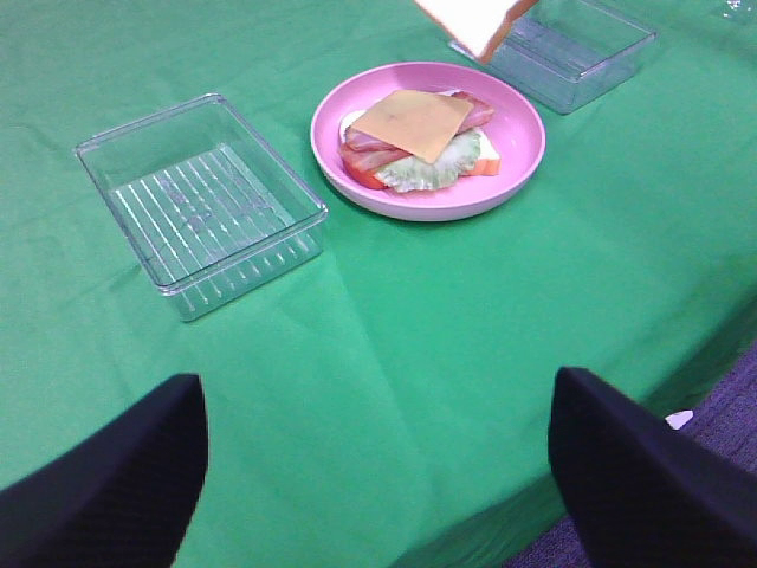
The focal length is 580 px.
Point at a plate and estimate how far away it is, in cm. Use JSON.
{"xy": [513, 129], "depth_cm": 55.2}
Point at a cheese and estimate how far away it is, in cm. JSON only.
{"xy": [416, 121], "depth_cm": 52.6}
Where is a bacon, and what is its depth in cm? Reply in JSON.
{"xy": [358, 141], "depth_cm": 50.9}
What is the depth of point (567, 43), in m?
0.672
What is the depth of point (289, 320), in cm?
42.9
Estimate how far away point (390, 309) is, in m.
0.435
